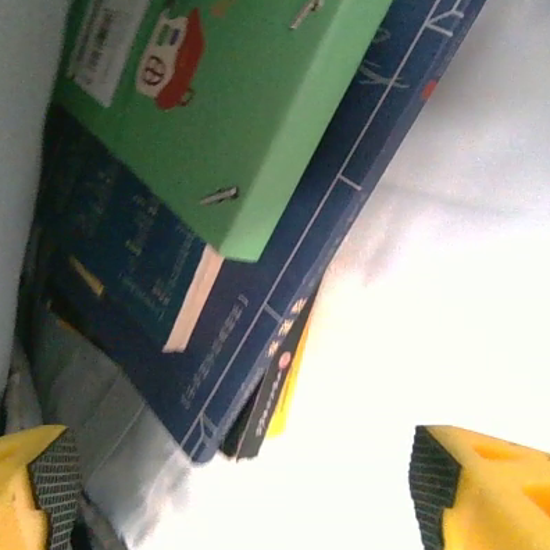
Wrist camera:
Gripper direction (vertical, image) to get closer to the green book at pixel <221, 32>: up.
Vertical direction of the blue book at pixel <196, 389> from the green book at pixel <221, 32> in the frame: down
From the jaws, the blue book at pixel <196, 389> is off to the left as seen in the photo.
